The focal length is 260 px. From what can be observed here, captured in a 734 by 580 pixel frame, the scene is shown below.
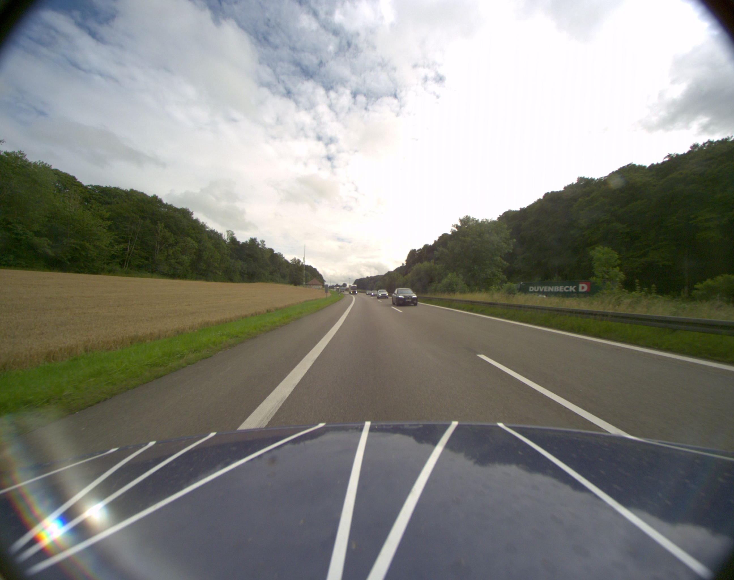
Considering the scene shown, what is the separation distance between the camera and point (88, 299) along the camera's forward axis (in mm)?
20960

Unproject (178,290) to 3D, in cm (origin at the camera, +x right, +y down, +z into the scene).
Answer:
(-2927, -41, 3972)

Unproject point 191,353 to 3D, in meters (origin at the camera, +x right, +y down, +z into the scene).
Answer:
(-4.50, 1.54, 6.57)

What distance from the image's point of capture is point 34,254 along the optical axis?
48.9 m

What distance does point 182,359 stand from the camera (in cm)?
608

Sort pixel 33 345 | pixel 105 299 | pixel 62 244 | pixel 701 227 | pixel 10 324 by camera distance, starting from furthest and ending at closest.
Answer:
pixel 62 244
pixel 701 227
pixel 105 299
pixel 10 324
pixel 33 345

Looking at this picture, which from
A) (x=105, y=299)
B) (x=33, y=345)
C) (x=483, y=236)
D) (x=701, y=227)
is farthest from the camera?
(x=701, y=227)

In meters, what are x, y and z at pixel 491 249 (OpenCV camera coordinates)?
(15.33, -5.36, 32.22)

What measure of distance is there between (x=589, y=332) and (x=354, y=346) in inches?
288

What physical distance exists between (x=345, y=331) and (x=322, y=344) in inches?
100

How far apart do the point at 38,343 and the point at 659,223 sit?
84566 millimetres

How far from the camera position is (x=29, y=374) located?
24.8 feet

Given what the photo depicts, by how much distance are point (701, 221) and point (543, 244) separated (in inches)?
1354

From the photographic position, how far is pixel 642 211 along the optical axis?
53.4m

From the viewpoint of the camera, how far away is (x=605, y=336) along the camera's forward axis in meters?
7.44

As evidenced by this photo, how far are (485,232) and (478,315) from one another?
2227cm

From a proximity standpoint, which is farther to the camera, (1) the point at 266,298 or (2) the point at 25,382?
(1) the point at 266,298

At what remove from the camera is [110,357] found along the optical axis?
9.41 meters

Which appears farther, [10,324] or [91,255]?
[91,255]

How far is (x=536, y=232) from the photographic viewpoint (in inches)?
3069

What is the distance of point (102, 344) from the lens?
988 cm

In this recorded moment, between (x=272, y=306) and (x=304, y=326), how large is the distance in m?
19.9
